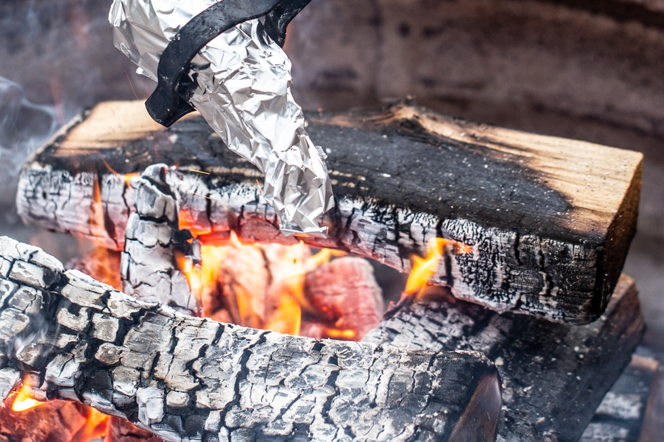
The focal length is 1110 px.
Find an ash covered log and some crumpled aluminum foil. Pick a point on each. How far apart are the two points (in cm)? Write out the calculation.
Ash covered log: pixel (378, 197), depth ~ 66.1 cm
Crumpled aluminum foil: pixel (225, 63), depth ~ 56.4 cm
Difference in the image plane ~ 12.0 cm
Depth difference = 66.1 - 56.4 = 9.7 cm
Total distance = sqrt(difference in the image plane**2 + depth difference**2) = sqrt(12.0**2 + 9.7**2) = 15.4 cm
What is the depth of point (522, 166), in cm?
68.1
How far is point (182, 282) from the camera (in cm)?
67.8
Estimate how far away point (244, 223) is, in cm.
70.1
